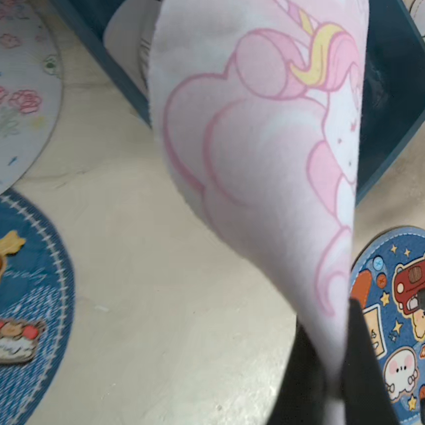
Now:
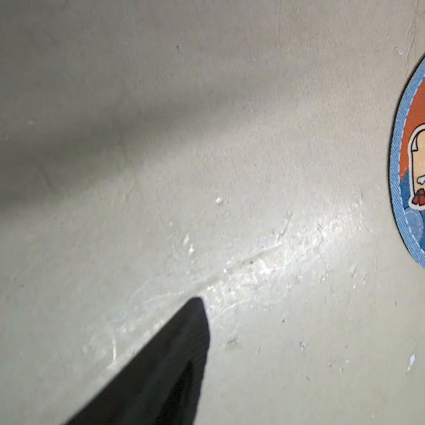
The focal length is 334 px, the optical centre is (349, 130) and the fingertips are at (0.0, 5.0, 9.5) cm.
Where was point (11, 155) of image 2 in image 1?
[103, 407]
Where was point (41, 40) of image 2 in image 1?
[122, 333]
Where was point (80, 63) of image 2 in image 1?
[142, 340]
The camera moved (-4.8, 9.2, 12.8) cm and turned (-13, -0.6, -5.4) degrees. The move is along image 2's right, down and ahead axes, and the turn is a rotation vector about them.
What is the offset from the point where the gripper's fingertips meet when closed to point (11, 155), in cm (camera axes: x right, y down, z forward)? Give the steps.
Match in image 1: (103, 407)
Lens distortion: small, but non-square pixels can throw off triangulation
Depth ≈ 12.0 cm
Right of the camera = (x − centre x) × depth / focal length = (11 − 349) × 12.0 / 334 = -12.1 cm
Down from the camera = (y − centre y) × depth / focal length = (155 − 130) × 12.0 / 334 = 0.9 cm
From the fingertips = (right, down, depth) − fingertips = (-12.1, 0.9, 12.0) − (0.0, 5.0, 9.5) = (-12.1, -4.1, 2.5) cm
If I closed now, would that point be between the fingertips? no
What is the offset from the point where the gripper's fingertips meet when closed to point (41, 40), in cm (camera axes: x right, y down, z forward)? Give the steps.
Match in image 1: (122, 333)
Lens distortion: small, but non-square pixels can throw off triangulation
Depth ≈ 12.2 cm
Right of the camera ≈ -11.3 cm
Down from the camera ≈ -3.1 cm
From the fingertips = (right, down, depth) − fingertips = (-11.3, -3.1, 12.2) − (0.0, 5.0, 9.5) = (-11.3, -8.1, 2.7) cm
If I closed now, would that point be between the fingertips? no
